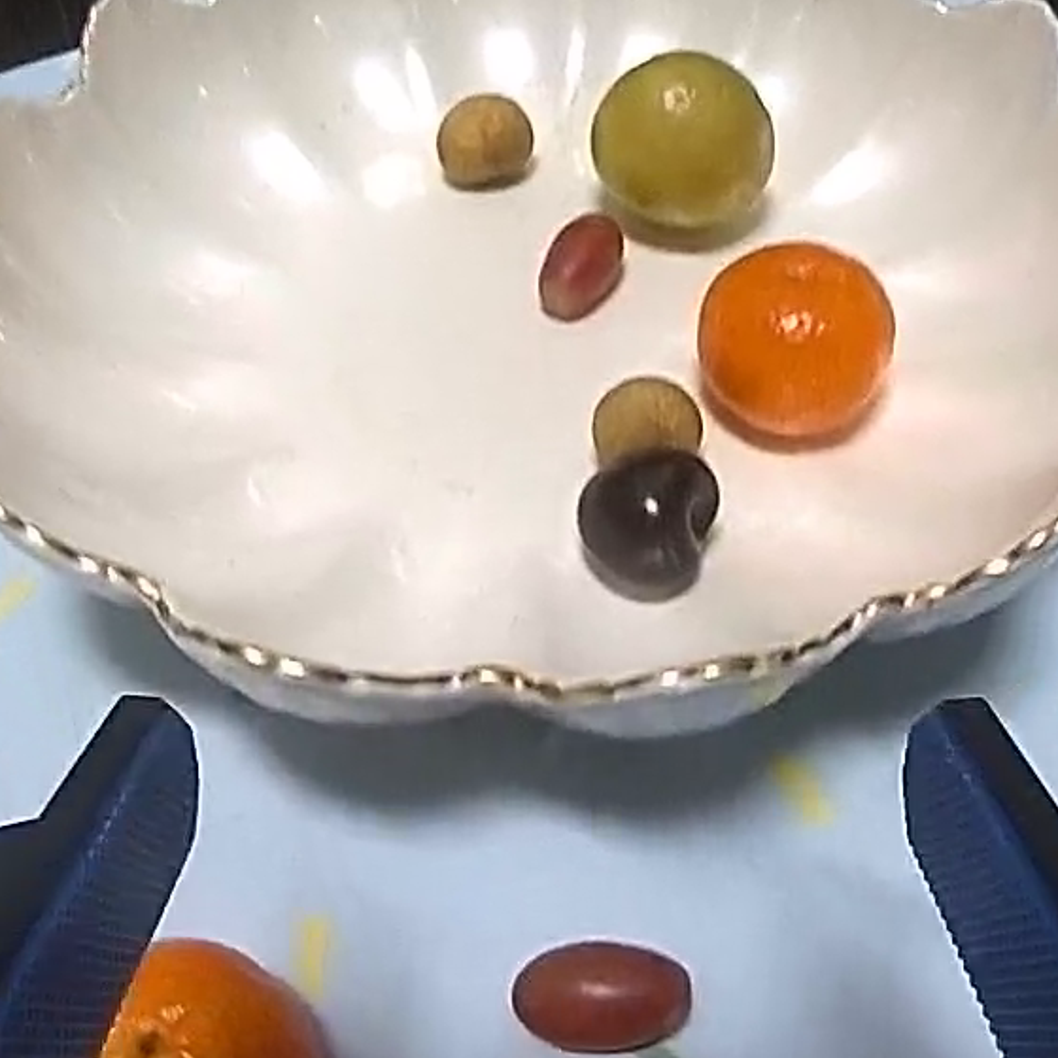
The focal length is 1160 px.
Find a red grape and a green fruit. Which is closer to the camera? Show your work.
Red grape: pixel (601, 998), depth ≈ 17.0 cm
Green fruit: pixel (679, 138), depth ≈ 28.5 cm
Comparison: 17.0 < 28.5
Answer: red grape
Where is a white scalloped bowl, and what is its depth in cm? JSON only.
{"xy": [182, 333], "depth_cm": 28.2}
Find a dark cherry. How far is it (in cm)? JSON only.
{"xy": [648, 522], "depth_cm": 22.1}
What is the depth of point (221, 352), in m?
0.284
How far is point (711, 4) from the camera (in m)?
0.338
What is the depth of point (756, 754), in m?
0.213
